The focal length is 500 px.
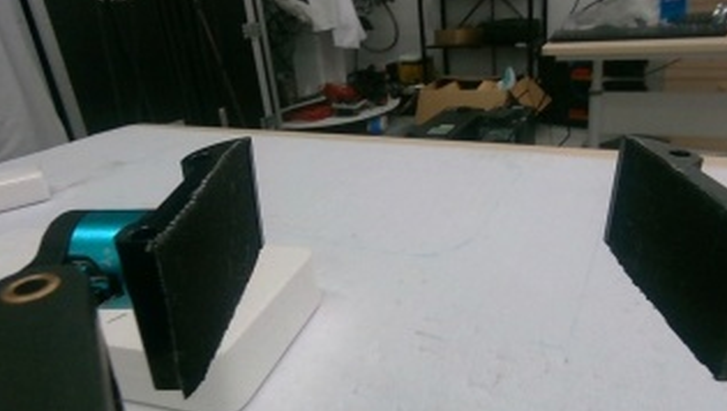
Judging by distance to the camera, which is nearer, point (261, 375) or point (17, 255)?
point (261, 375)

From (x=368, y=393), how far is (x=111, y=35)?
5.976ft

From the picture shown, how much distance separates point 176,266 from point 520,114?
6.163 feet

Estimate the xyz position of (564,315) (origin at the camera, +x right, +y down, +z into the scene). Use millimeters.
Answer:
(94, 51, 230)

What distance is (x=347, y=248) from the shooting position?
31.7 centimetres

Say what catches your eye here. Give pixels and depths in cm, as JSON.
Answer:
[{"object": "power strip", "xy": [248, 324], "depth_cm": 20.4}, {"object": "charger", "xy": [12, 192], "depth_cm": 46.1}]

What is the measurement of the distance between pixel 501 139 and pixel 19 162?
1456mm

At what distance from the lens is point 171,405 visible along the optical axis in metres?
0.204

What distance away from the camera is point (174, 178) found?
0.492m

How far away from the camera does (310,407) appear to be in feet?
0.654

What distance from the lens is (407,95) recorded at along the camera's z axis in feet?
10.977

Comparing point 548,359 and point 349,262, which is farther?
point 349,262

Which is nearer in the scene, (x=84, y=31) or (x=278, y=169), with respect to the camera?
(x=278, y=169)

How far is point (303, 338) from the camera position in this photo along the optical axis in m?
0.240

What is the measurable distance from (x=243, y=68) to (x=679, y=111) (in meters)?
1.965

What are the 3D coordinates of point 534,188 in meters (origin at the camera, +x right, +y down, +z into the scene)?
(0.128, -0.013, 0.367)

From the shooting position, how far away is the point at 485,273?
0.272 metres

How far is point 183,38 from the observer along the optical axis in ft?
5.433
